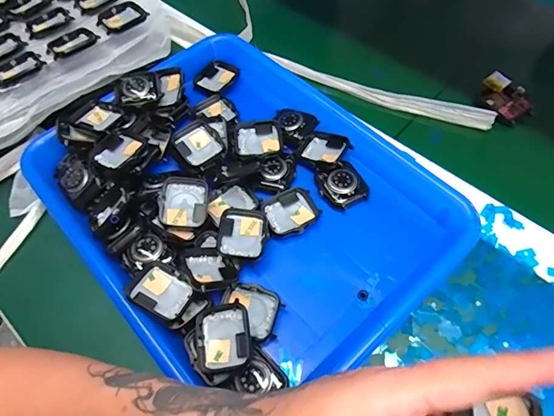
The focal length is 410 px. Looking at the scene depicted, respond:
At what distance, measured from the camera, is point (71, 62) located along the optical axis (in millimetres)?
403

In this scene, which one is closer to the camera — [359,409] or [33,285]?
[359,409]

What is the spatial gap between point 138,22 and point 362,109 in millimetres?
248

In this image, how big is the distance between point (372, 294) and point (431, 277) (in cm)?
4.5

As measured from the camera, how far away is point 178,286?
0.305 meters

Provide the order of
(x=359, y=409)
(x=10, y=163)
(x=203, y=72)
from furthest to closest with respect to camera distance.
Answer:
(x=203, y=72)
(x=10, y=163)
(x=359, y=409)

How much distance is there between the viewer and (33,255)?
35.8 centimetres

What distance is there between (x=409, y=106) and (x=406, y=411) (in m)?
0.318

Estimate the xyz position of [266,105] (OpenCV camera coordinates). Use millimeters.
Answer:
(-11, -103, 410)

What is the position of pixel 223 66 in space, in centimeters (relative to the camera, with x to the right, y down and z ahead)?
(-5.7, -15.0, 43.3)

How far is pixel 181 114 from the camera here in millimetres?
393

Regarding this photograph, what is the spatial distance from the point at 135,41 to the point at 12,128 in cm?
14.7

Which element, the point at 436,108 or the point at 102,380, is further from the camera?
the point at 436,108

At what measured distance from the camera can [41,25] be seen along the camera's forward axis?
0.429 meters

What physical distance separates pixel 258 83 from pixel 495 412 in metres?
0.349

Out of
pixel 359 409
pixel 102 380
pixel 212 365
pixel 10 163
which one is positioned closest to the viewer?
pixel 359 409

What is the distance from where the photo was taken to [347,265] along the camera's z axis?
0.328 meters

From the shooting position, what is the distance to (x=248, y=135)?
0.377 meters

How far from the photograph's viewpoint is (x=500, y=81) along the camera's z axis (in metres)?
0.405

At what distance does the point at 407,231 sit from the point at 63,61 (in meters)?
0.360

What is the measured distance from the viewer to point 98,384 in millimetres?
224

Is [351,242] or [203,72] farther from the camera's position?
[203,72]

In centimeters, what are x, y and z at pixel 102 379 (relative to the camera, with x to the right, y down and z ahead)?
(-9.6, 9.5, 22.6)
